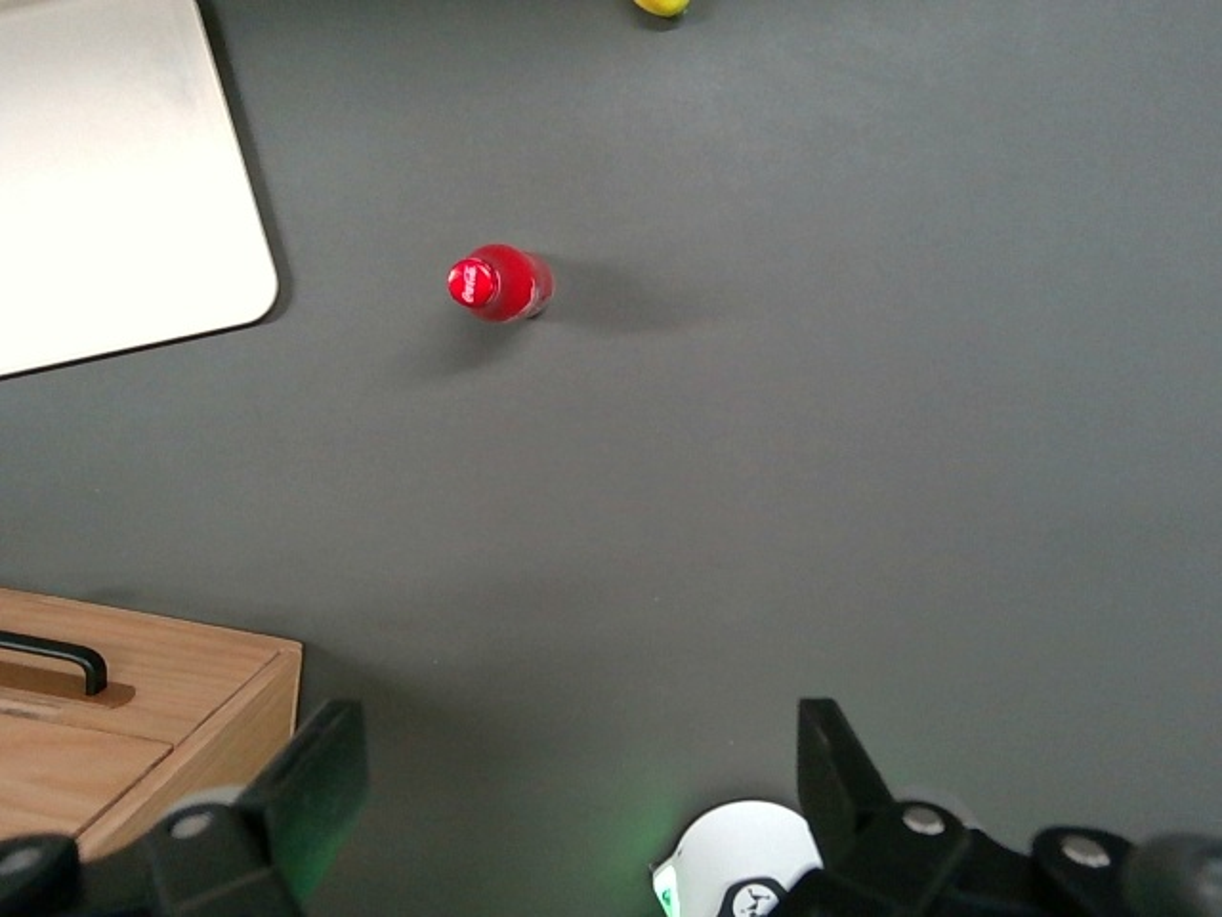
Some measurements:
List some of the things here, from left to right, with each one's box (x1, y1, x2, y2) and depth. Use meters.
wooden drawer box: [0, 588, 302, 858]; 0.560 m
silver laptop: [0, 0, 277, 376]; 0.594 m
red bottle: [449, 245, 554, 323]; 0.477 m

